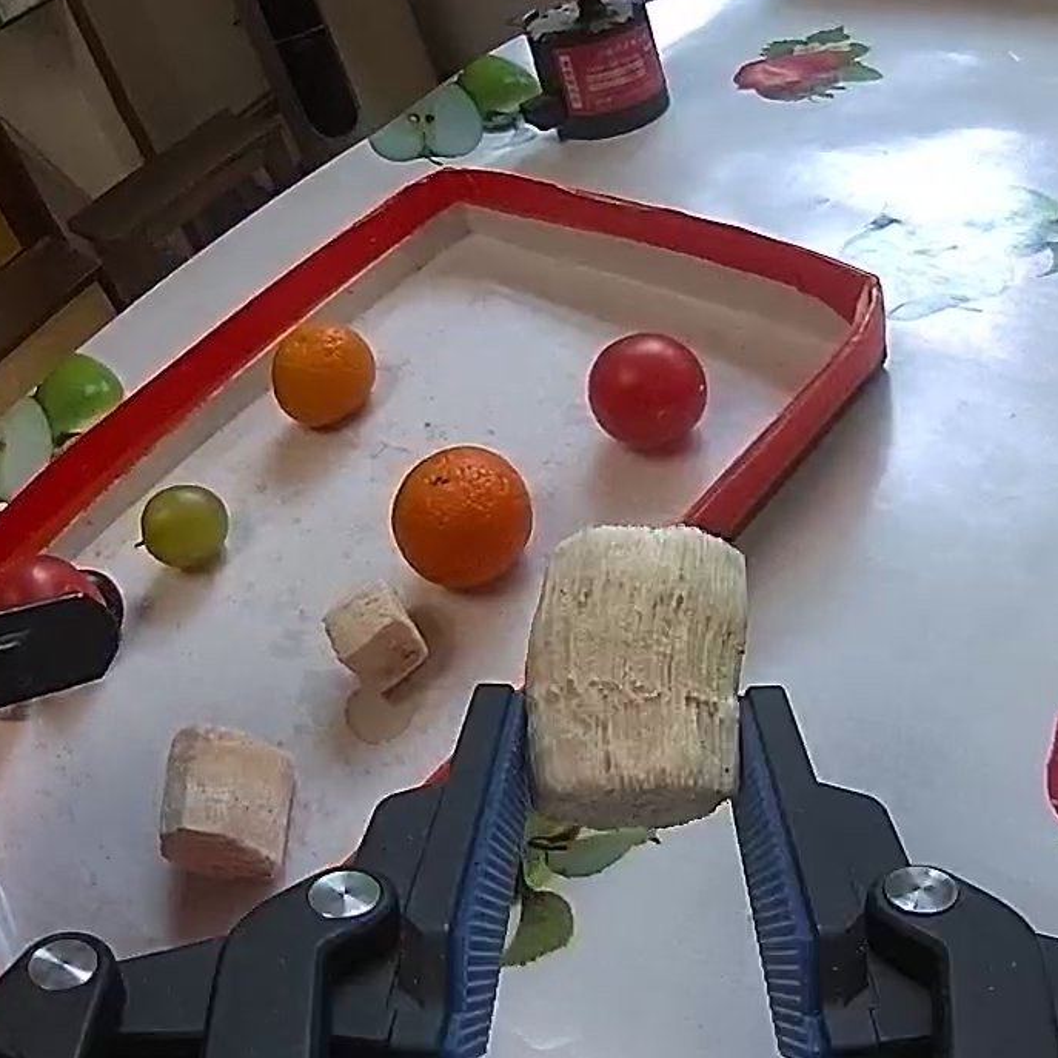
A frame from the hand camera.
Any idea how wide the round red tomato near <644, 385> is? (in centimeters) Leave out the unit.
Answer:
3.2
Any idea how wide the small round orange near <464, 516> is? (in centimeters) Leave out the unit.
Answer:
3.6
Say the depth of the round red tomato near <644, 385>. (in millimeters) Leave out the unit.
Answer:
251
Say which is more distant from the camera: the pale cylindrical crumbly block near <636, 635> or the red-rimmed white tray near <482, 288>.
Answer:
red-rimmed white tray
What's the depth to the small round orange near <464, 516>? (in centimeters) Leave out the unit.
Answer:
22.9
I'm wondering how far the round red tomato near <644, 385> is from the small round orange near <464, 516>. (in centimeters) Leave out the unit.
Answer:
6.0
